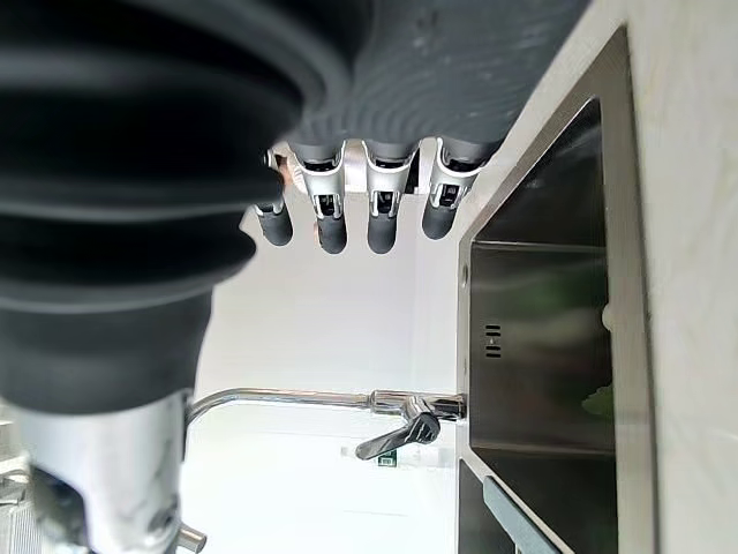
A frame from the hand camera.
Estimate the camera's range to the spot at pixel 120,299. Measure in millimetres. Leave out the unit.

51

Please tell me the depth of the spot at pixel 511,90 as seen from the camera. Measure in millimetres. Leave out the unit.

77

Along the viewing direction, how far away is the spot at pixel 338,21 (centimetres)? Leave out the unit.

5.8

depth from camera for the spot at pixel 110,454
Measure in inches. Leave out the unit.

2.4

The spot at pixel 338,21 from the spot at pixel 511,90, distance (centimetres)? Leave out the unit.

4.1

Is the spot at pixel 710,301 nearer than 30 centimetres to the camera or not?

yes

